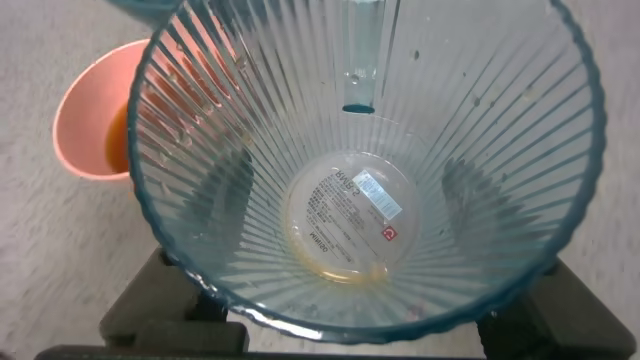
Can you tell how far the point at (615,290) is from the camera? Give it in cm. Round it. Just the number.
24
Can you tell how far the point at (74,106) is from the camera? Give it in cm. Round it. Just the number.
31
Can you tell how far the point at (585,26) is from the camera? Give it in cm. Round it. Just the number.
34
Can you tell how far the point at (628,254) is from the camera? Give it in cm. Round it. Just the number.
25
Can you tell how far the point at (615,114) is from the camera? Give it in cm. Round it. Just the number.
29
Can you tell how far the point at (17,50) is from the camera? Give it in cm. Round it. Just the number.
46
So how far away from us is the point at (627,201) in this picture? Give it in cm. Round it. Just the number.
26
